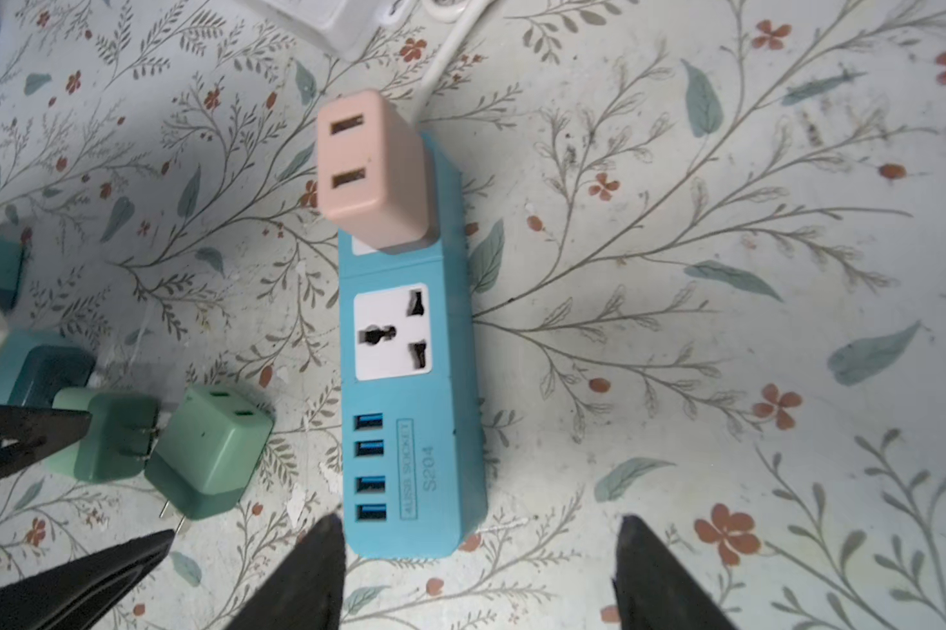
Prompt: Going by the photo, to move the blue power strip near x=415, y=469 to where the teal cube plug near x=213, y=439 is, would you go right or left?
Response: left

Prompt: In the direction the gripper is pointing, would moving 3cm take the fingertips beyond the blue power strip?
Response: nope

